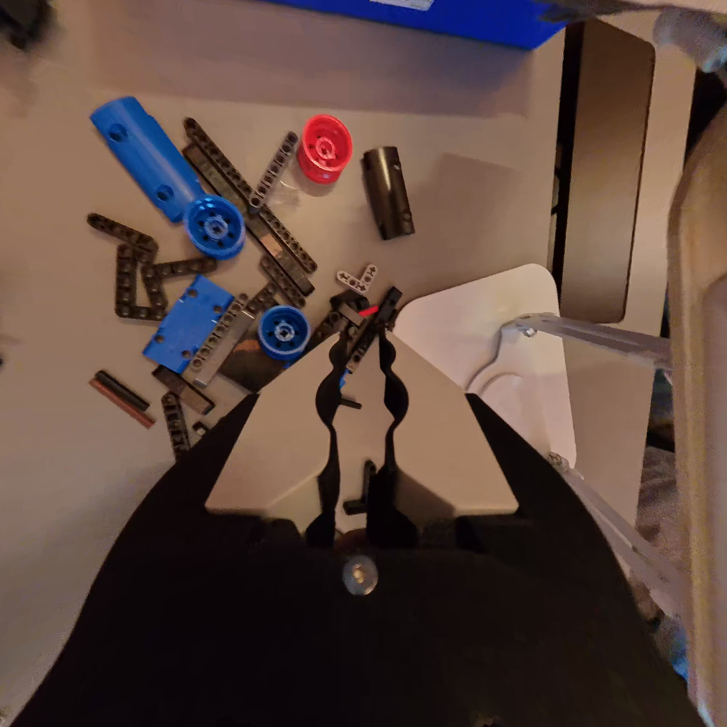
What distance is the point at (194, 389) from the camera at (cm)? Round it. Answer in JSON.

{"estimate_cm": 19}

Tell me if the point at (72, 425) is nearer to the camera than 40 cm. Answer in JSON.

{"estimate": true}

Which has the larger depth value, the point at (98, 138) or the point at (308, 367)? Answer in JSON.

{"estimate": "point at (98, 138)"}

How far away does the point at (184, 85) sit from the point where this was shot (cm)? Round it. Answer in JSON.

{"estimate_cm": 17}

Could you tell me how far apart the point at (501, 523) and the point at (409, 649) really are (cm)? Round it. Answer in JSON.

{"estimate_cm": 3}

Estimate the real-world distance between the point at (98, 138) and the point at (184, 85). [cm] Round it. Answer in JSON.

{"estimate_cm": 5}

What is the depth value of the point at (501, 523) (cm)? Round it. Answer in JSON.

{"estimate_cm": 6}

